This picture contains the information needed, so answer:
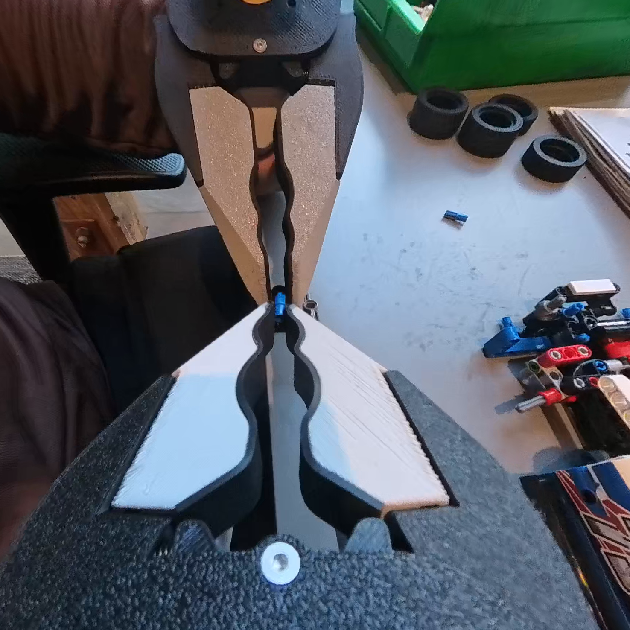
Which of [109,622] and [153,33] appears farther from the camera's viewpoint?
[153,33]

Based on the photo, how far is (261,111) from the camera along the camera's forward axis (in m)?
0.18

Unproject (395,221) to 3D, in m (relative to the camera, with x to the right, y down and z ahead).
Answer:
(0.057, -0.065, 0.266)

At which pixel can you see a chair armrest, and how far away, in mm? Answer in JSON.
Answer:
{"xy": [37, 168], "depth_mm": 279}

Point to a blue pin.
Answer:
[278,307]

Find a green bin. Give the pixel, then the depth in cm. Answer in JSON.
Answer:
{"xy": [517, 8], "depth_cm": 32.1}

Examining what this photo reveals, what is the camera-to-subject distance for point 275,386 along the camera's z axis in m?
0.18

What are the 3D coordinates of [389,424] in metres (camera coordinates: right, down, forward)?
(0.017, 0.027, 0.081)

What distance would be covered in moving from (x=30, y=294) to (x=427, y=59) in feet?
1.34

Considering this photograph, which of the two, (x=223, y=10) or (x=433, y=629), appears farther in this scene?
(x=223, y=10)

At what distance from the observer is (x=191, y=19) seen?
150 mm

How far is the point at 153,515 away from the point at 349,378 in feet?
0.19

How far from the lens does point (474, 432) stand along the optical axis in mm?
185

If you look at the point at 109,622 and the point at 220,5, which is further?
the point at 220,5

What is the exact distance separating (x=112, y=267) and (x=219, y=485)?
0.32 metres

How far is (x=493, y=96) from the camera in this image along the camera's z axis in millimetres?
378

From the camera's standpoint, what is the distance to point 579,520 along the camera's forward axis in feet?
0.51

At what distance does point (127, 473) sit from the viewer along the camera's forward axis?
63mm

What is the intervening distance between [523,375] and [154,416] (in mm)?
198

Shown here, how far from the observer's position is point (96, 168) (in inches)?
11.24
